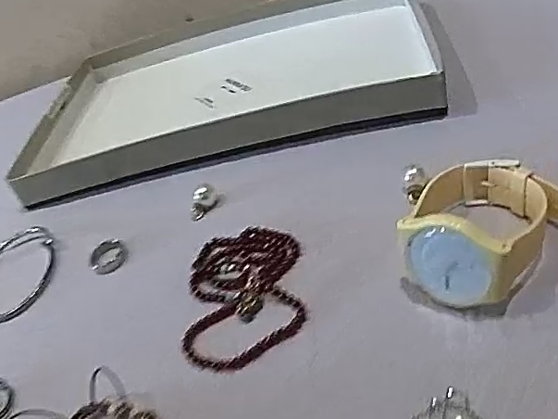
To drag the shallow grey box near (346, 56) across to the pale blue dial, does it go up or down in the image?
Down
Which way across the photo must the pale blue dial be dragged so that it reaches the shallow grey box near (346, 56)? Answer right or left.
Left
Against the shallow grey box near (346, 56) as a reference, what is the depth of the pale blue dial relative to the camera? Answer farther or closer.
Closer
